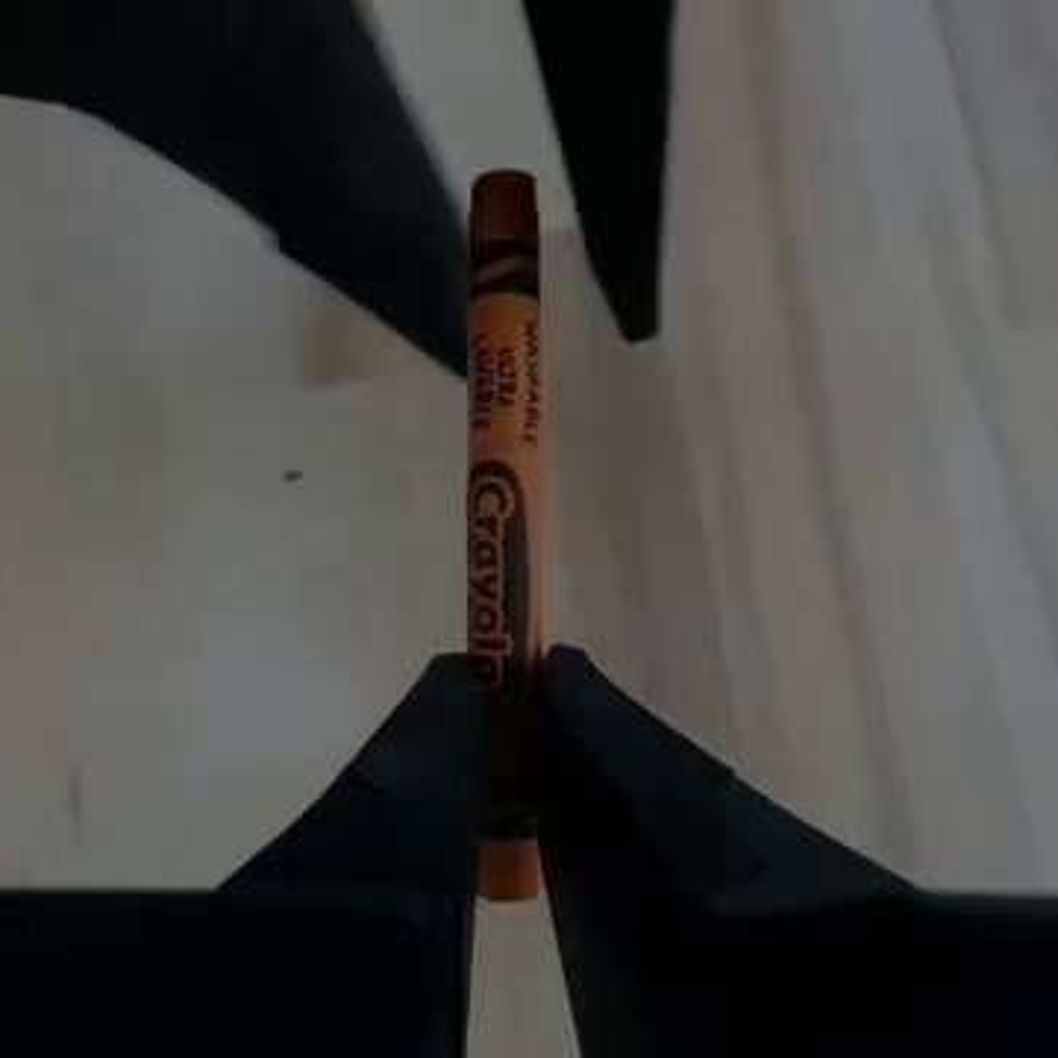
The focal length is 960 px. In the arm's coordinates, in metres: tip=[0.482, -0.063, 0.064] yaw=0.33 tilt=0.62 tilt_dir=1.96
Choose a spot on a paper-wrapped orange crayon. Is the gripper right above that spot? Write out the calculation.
Paper-wrapped orange crayon: at (501, 501)
Spot straight below the gripper: (484, 729)
Gap right in the image ~ 0.000 m
Gap up in the image ~ 0.019 m
Image right, in the arm's axes = (cos(yaw), sin(yaw)) = (cos(0.33), sin(0.33)) = (0.946, 0.324)
Image up, in the arm's axes = (-sin(yaw), cos(yaw)) = (-0.324, 0.946)
Move = gap right * image right + gap up * image up = 0.000 * (0.946, 0.324) + 0.019 * (-0.324, 0.946) = (-0.006, 0.018) m
New position = tip + move = (0.482, -0.063) + (-0.006, 0.018) = (0.476, -0.045) m
Length of the move = sqrt((-0.006)**2 + 0.018**2) = 0.019 m
Lined up (within 0.02 m)? 0.019 < 0.02, so yes
